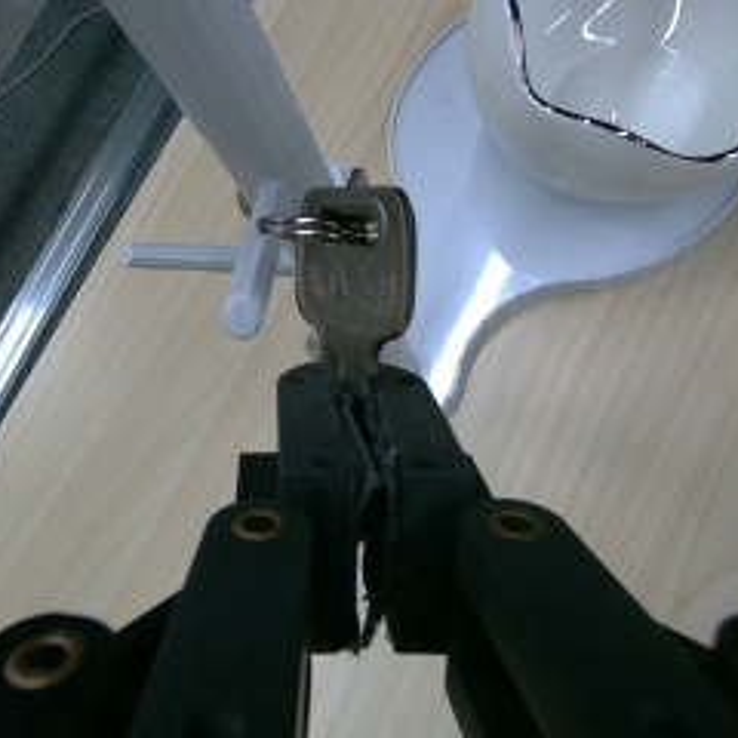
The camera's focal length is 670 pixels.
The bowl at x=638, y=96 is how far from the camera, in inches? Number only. 12.2
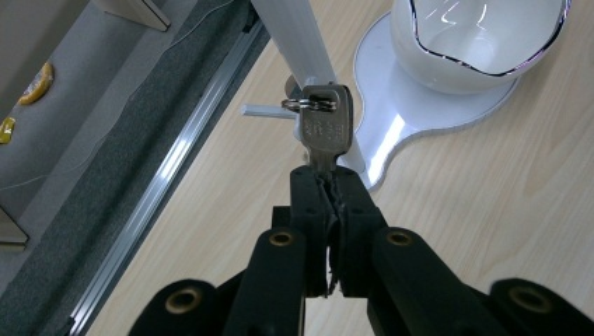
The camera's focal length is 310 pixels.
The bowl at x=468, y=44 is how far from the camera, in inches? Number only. 12.5
